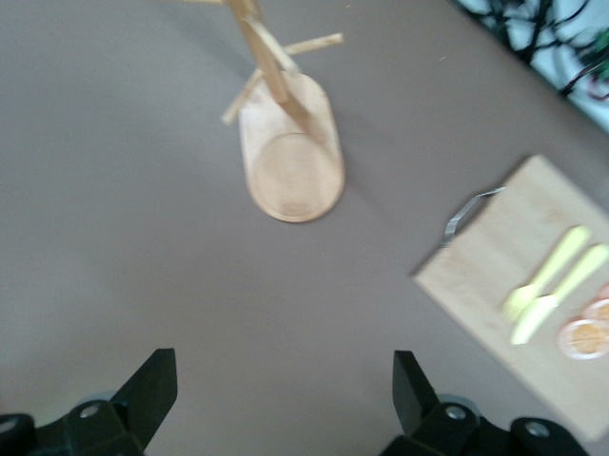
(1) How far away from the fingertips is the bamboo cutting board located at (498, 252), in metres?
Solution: 0.438 metres
